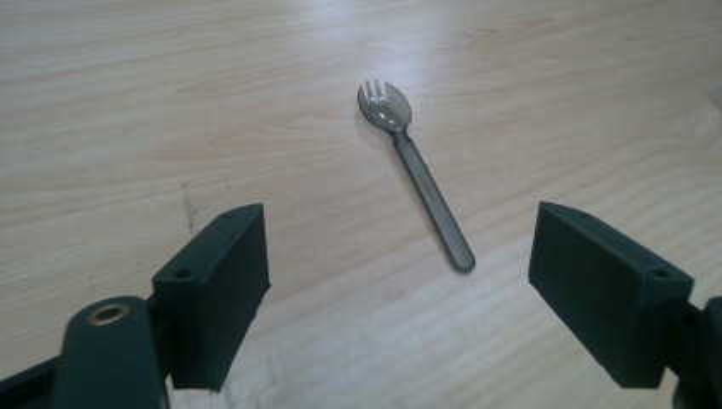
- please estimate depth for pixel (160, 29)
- Looks like 275 mm.
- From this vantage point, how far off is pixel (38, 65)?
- Roughly 239 mm from the viewpoint.
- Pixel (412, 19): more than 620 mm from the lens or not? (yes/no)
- No
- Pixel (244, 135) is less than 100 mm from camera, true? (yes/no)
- No
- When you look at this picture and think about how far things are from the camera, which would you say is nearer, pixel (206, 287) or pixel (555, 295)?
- Pixel (206, 287).
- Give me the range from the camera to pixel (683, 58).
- 308 mm.
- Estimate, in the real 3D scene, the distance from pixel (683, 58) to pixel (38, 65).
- Roughly 487 mm in a straight line.
